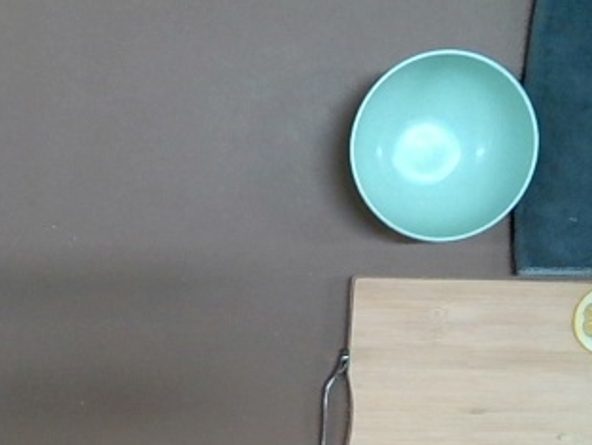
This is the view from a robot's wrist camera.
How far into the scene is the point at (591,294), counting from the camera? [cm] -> 60.3 cm
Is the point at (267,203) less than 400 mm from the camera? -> no
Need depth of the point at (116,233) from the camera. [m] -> 0.576 m
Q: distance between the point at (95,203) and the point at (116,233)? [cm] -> 2.9 cm
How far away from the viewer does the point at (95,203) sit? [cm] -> 57.3 cm
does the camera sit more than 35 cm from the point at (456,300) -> yes
